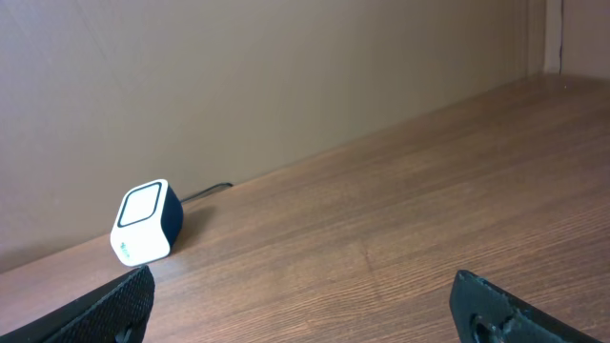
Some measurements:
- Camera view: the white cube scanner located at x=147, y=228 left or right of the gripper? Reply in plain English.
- Relative to the gripper, the white cube scanner located at x=147, y=228 is on the left.
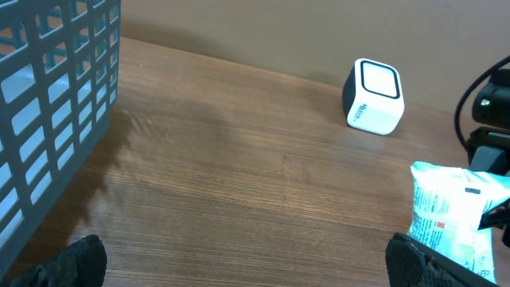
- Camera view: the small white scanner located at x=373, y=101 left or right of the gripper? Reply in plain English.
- Relative to the gripper, the small white scanner located at x=373, y=101 is on the right.
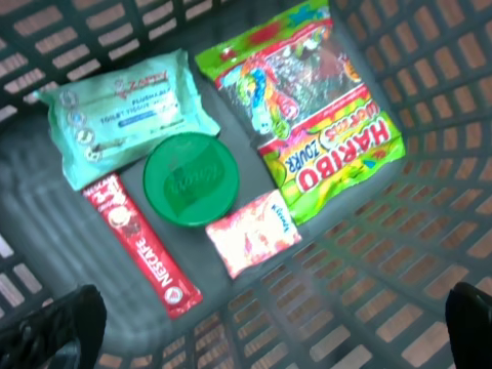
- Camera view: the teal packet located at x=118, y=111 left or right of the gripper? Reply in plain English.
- Relative to the gripper, the teal packet located at x=118, y=111 is on the left.
